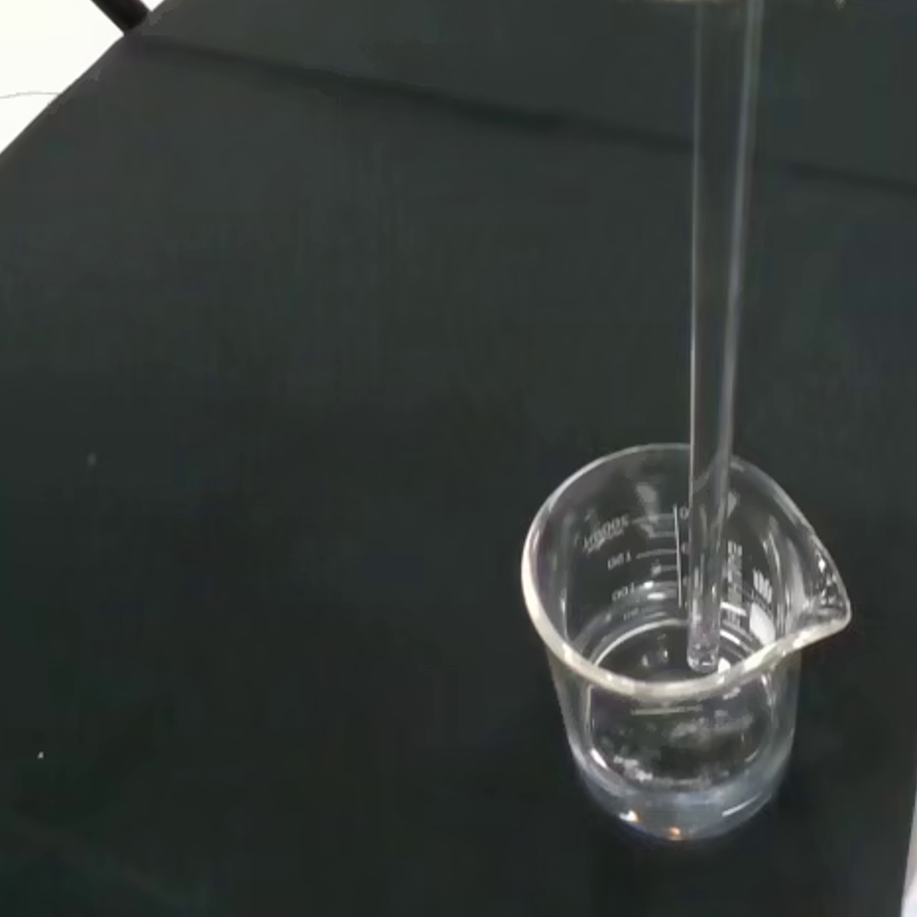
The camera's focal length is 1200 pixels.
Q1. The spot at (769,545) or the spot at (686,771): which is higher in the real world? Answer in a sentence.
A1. The one that's higher is the spot at (769,545).

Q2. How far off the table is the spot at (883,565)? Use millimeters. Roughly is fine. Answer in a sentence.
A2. Relative to the table, the height of the spot at (883,565) is 0 millimetres.

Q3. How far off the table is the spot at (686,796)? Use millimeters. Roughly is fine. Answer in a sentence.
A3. The spot at (686,796) is 29 millimetres above the table.

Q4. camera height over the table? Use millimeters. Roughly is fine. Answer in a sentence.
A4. The camera is 335 millimetres above the table.

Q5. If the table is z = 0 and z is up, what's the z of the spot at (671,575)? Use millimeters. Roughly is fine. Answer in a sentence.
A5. The spot at (671,575) is 42 millimetres above the table.

